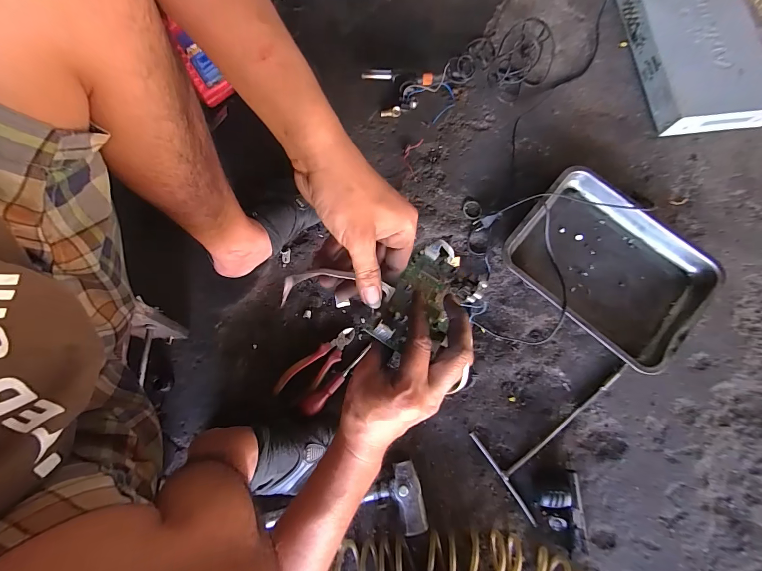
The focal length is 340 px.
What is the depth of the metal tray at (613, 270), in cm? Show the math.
Edge pixels: (531, 209), (690, 328)
True size ≈ 38.5 cm
Size in pixels = √((690 - 531)² + (328 - 209)²) = 199 px
Distance from the camera = focal length × true size / size in pixels = 340 × 38.5 / 199 = 65.8 cm
